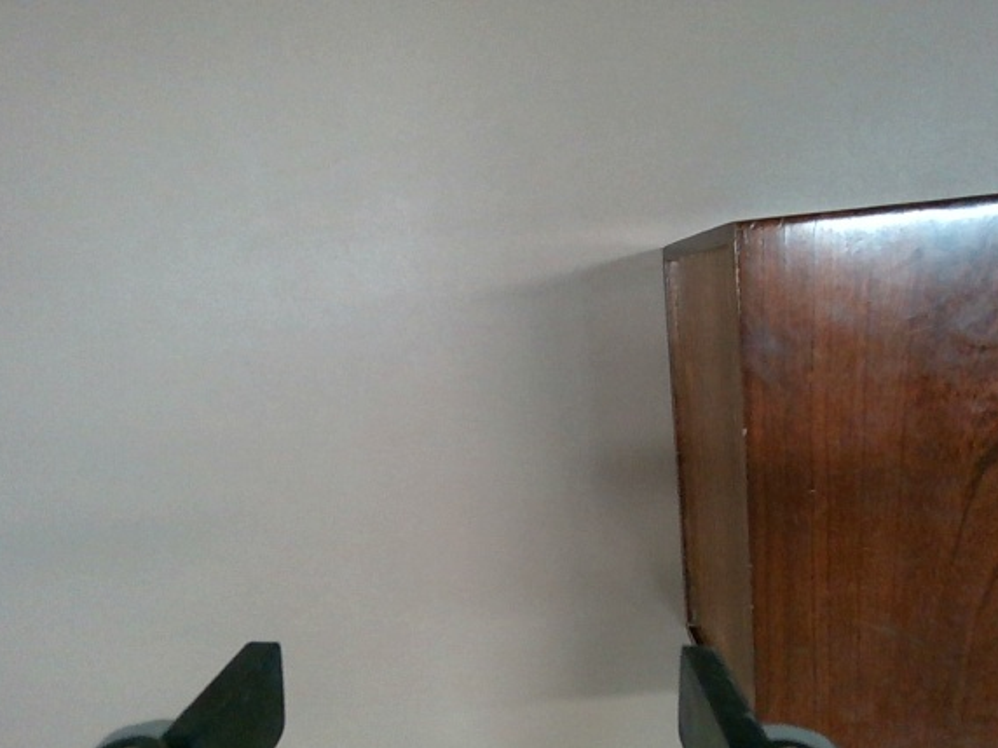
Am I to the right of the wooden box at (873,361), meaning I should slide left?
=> no
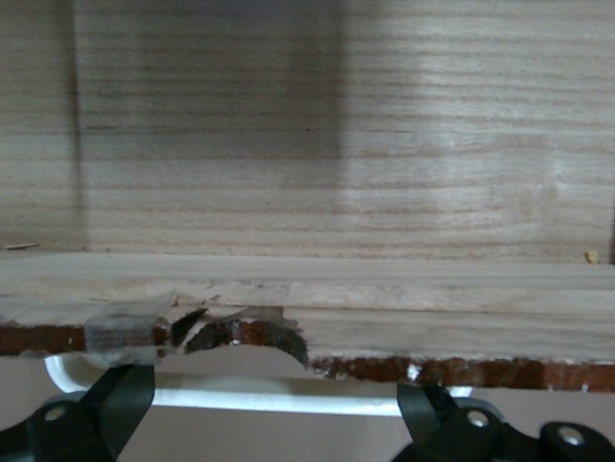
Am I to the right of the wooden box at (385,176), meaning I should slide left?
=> no
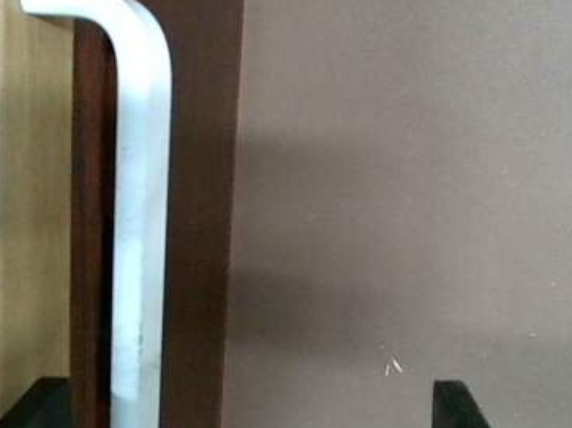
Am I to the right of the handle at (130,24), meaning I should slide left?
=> yes
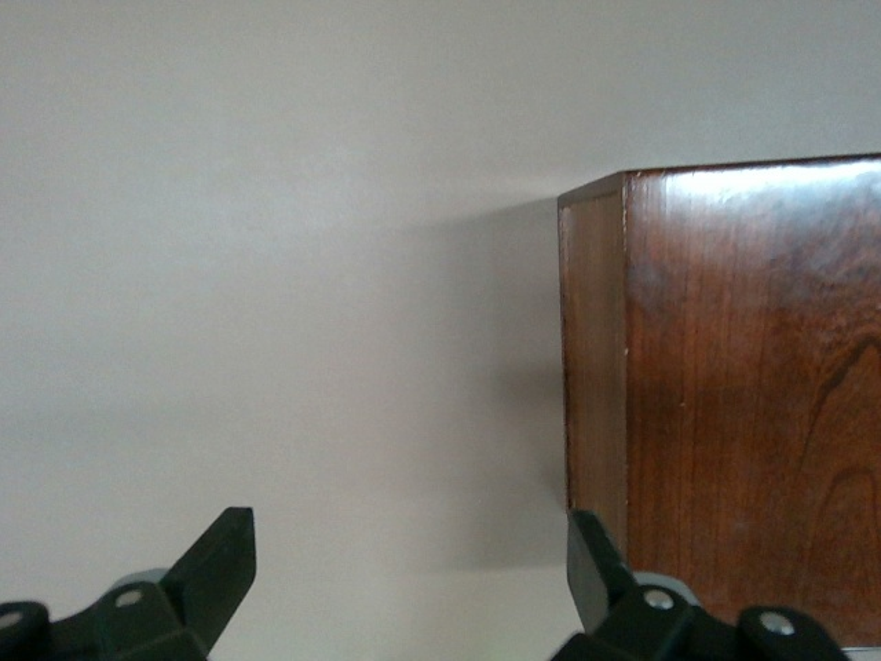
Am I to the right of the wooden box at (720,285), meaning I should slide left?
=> no
